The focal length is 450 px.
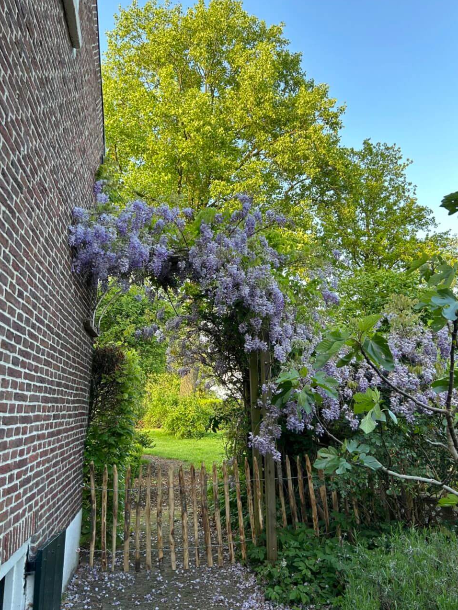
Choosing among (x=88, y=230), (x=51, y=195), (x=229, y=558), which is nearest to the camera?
(x=51, y=195)

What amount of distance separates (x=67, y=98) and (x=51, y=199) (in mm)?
1079

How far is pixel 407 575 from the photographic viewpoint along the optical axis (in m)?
2.80

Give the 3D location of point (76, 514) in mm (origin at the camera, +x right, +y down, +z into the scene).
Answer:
(-1637, 2255, 4793)

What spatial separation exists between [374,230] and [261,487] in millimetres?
14528

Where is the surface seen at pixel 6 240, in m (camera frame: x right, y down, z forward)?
(-1.10, -0.32, 2.21)

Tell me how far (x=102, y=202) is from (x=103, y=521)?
3.36m

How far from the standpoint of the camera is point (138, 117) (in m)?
14.1

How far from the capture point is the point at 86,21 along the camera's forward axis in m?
4.56

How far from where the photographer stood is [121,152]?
14.6m

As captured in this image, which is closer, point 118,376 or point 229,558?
point 229,558

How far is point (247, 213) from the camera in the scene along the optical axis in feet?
16.3

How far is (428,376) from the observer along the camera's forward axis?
413 centimetres

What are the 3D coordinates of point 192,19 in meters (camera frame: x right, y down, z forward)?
(-1.19, -9.39, 14.73)

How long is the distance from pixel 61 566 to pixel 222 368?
9.06ft

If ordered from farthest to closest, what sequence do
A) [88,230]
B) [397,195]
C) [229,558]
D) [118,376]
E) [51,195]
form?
[397,195]
[118,376]
[229,558]
[88,230]
[51,195]

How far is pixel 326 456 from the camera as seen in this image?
1.63 meters

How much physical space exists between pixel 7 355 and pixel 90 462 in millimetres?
3555

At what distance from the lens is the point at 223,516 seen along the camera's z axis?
5833 mm

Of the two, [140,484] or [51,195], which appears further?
[140,484]

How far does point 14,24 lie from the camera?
89.3 inches

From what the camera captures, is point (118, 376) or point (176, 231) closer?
point (176, 231)

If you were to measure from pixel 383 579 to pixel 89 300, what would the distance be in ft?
12.7
